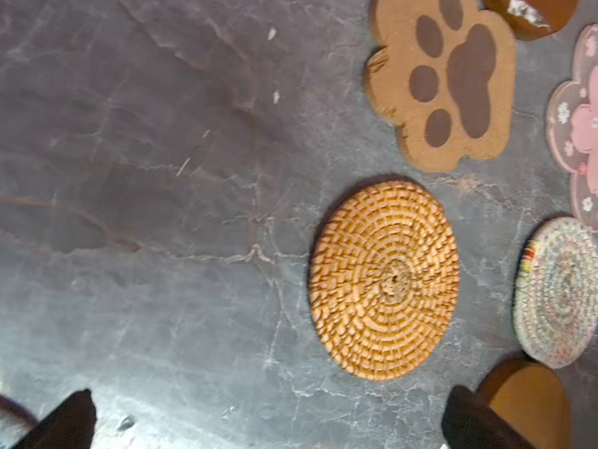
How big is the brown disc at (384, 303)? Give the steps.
Physical size ≈ 10.5 cm
Endpoints: (384, 182), (384, 379)
Size in pixels = 379 - 182 = 197 px
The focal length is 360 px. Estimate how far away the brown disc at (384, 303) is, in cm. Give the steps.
Depth = focal length × physical size / size in pixels = 360 × 10.5 / 197 = 19.2 cm
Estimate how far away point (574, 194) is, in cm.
28.4
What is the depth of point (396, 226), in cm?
21.0
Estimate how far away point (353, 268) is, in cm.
19.8
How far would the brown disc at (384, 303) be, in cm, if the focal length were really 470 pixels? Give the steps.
Depth = focal length × physical size / size in pixels = 470 × 10.5 / 197 = 25.1 cm
